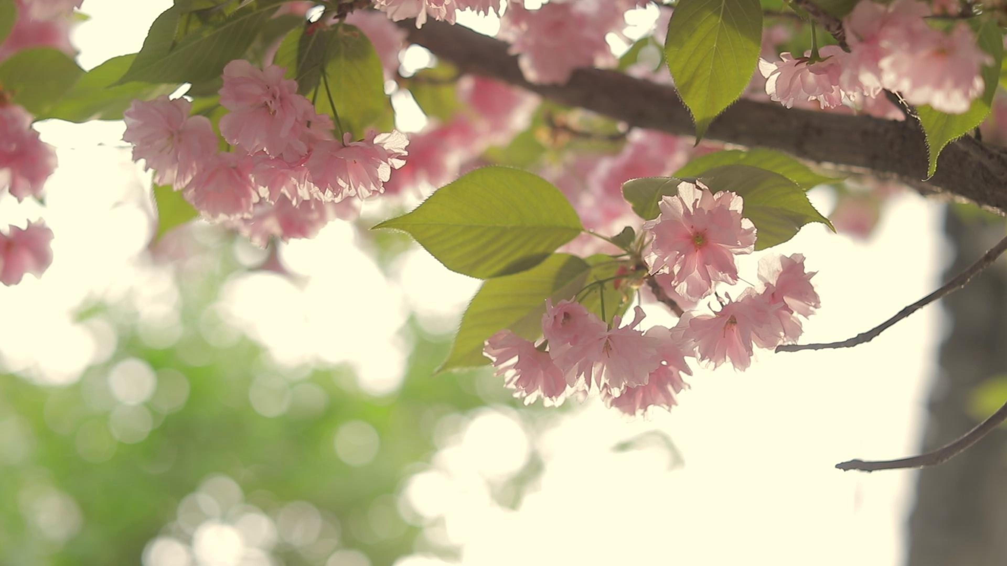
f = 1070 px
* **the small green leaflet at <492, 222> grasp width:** 44 mm
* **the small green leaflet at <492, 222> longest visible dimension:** 81 mm
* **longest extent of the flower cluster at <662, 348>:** 119 mm
